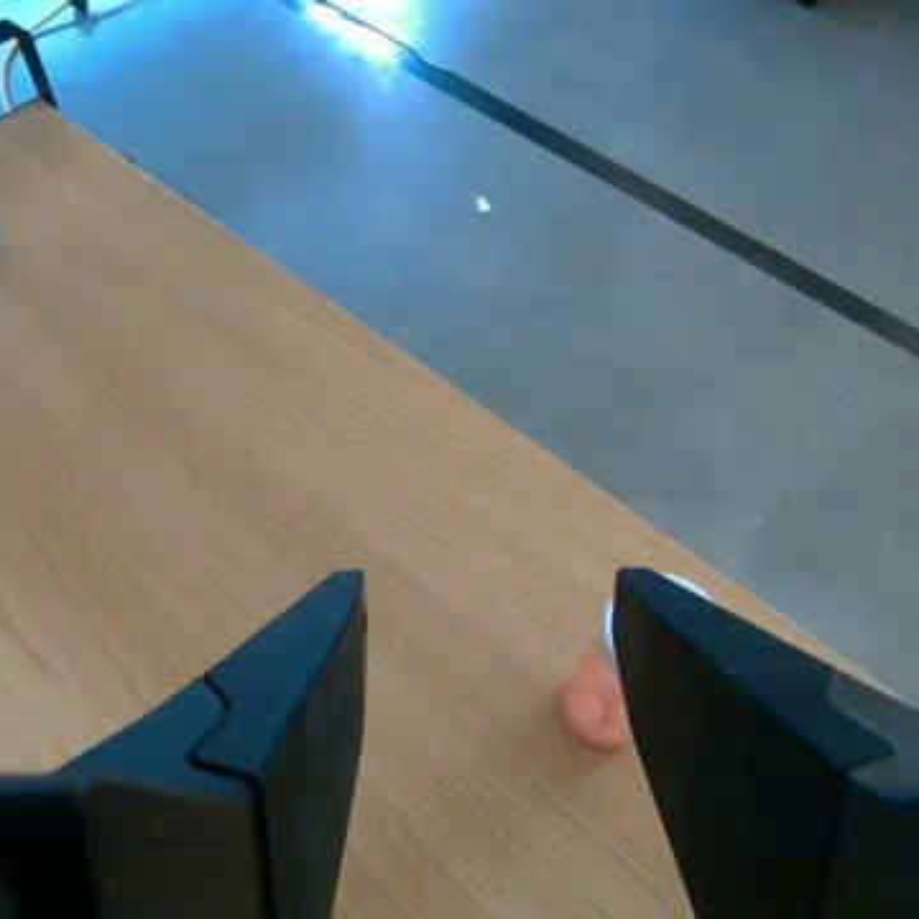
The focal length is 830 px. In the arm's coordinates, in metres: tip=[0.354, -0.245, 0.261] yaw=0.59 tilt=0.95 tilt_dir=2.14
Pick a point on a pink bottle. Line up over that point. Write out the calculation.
Pink bottle: at (593, 703)
Where the gripper would land: (450, 804)
Offset right in the picture ≈ 0.040 m
Offset up in the picture ≈ 0.026 m
Picture right, in the arm's axes = (cos(yaw), sin(yaw)) = (cos(0.59), sin(0.59)) = (0.831, 0.556)
Picture up, in the arm's axes = (-sin(yaw), cos(yaw)) = (-0.556, 0.831)
Move = offset right × picture right + offset up × picture up = 0.040 × (0.831, 0.556) + 0.026 × (-0.556, 0.831) = (0.019, 0.044) m
Goal = tip + move = (0.354, -0.245) + (0.019, 0.044) = (0.373, -0.201) m
Distance to move = √(0.019² + 0.044²) = 0.048 m
Already lined up (within 0.02 m)? 0.048 ≥ 0.02, so no
